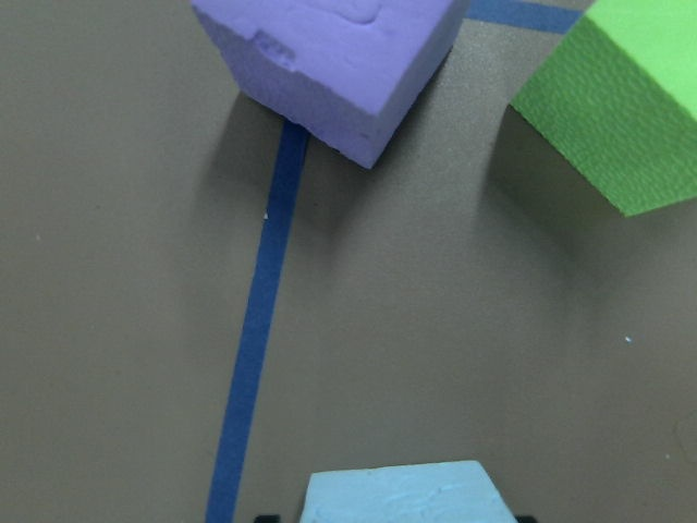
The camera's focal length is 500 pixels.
how far past pixel 325,56 is pixel 688,241, depth-wise -> Roughly 5.3 centimetres.
how far is it pixel 254,228 to pixel 405,502 -> Roughly 10.6 centimetres.
Find how much deeper pixel 5,413 is than pixel 405,502 in this image. -> Roughly 2.6 centimetres.
